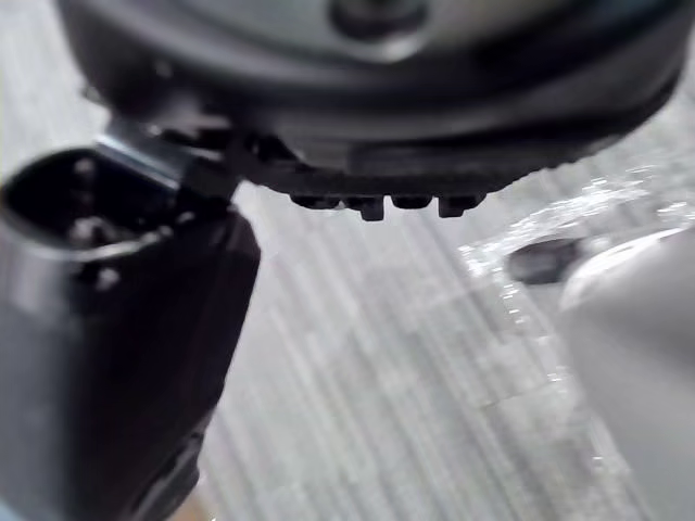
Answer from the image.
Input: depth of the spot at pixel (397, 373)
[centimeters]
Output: 68.7 centimeters
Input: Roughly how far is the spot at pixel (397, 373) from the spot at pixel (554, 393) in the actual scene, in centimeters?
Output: 28.5 centimeters
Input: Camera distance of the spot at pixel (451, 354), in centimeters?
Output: 64.6 centimeters
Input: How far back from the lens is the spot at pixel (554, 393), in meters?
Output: 0.589 meters
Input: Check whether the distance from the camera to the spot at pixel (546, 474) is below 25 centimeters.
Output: No
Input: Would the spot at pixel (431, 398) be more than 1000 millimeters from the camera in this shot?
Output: No
